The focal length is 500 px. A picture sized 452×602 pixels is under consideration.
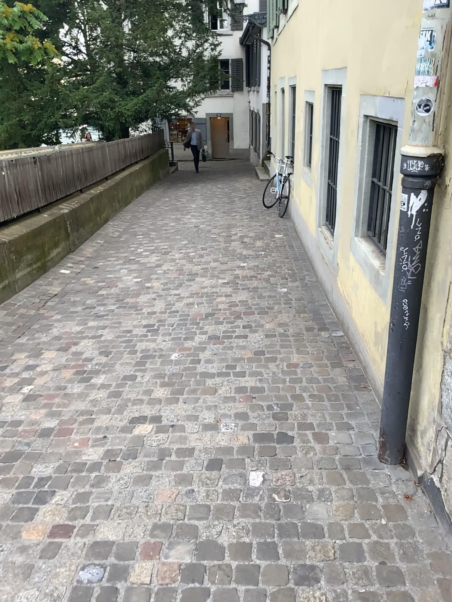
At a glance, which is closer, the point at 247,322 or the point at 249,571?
the point at 249,571

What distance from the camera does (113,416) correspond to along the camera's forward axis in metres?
2.80

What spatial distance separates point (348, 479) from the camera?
2.19m

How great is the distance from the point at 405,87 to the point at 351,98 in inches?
48.2

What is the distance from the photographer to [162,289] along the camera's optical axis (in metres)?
4.98

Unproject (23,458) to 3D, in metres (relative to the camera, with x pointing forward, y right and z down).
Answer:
(2.48, -0.99, 0.81)

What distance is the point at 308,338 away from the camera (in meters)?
3.65

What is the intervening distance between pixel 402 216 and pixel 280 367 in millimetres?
1602

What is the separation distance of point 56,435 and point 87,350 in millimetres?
1085

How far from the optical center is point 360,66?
3059mm

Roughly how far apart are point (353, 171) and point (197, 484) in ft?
7.83

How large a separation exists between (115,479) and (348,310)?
200cm

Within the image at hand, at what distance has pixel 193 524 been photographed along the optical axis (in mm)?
2004

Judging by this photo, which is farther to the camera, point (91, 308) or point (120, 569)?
point (91, 308)

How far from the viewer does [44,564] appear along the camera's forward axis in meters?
1.85

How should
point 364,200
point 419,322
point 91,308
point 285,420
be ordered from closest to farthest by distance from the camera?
1. point 419,322
2. point 285,420
3. point 364,200
4. point 91,308

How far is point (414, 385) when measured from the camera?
2180mm

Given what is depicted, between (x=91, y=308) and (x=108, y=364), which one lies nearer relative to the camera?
(x=108, y=364)

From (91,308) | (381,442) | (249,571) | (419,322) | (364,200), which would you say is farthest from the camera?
(91,308)

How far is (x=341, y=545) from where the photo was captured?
186 cm

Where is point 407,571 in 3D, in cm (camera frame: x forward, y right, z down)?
(174, 63, 96)

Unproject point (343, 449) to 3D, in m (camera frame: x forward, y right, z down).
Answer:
(2.39, 0.57, 0.74)

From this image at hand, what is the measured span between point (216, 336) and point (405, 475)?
1884 mm
